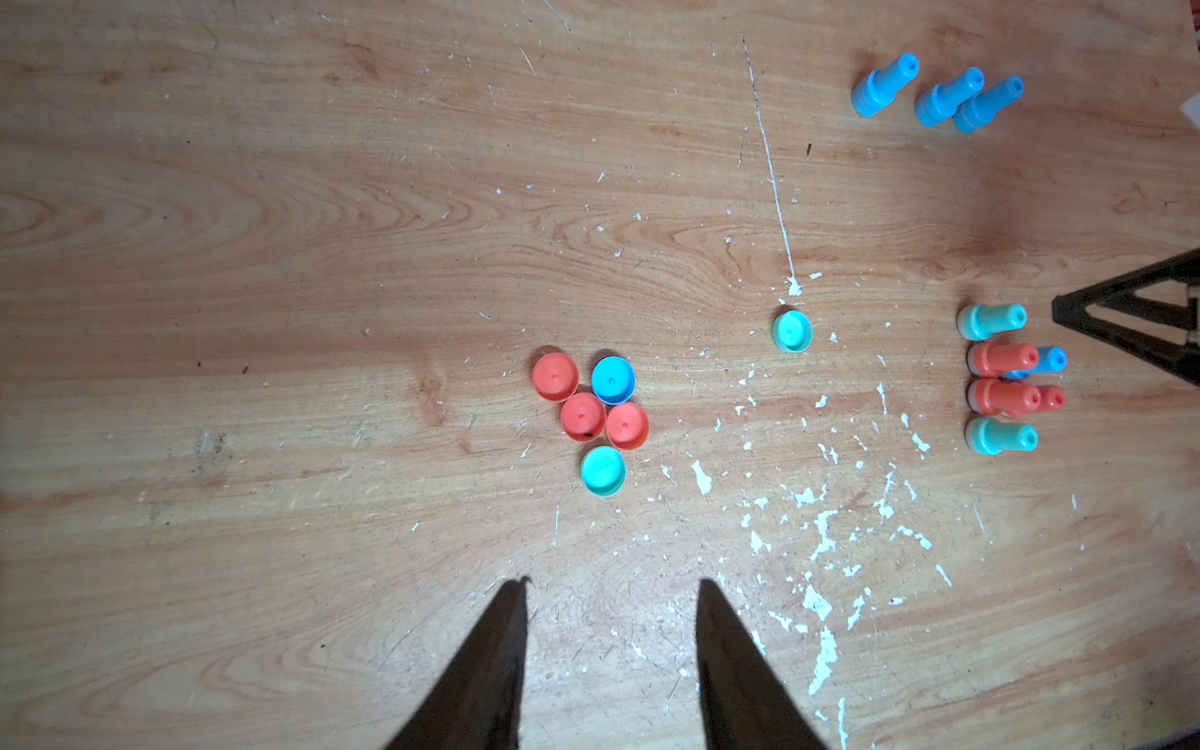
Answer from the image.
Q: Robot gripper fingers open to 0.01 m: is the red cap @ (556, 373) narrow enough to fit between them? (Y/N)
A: N
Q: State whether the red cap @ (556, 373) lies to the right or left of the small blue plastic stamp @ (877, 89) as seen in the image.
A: left
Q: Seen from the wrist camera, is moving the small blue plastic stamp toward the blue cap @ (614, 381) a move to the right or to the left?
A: left
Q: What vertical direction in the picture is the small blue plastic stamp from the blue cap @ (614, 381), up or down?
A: up
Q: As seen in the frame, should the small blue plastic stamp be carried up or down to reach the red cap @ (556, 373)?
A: down
